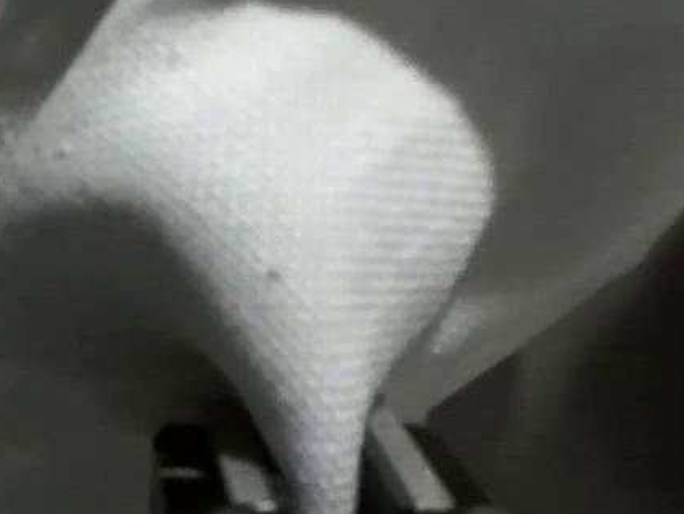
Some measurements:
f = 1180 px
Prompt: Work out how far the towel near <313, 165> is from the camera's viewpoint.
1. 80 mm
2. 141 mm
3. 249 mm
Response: 2

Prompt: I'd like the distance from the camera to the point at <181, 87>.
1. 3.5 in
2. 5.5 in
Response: 2

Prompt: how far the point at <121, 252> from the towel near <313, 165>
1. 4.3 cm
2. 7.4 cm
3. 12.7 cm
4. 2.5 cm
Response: 4

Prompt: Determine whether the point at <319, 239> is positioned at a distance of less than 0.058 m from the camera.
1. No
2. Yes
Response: 1

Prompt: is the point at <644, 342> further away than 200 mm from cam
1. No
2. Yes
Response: 2

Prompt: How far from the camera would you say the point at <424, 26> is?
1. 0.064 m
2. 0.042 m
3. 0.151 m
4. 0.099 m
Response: 3

